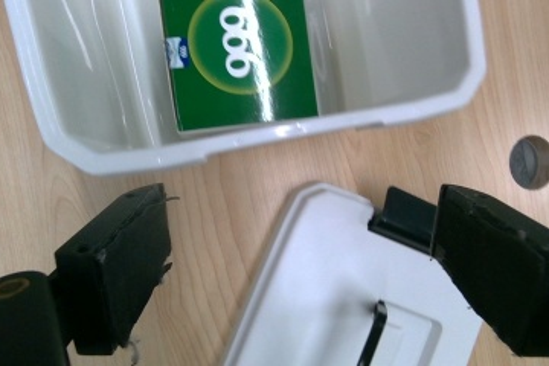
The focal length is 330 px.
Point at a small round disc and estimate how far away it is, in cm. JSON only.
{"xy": [531, 162], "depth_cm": 29.7}
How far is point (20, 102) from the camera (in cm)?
22.6
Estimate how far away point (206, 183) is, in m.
0.248
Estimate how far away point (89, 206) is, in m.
0.234
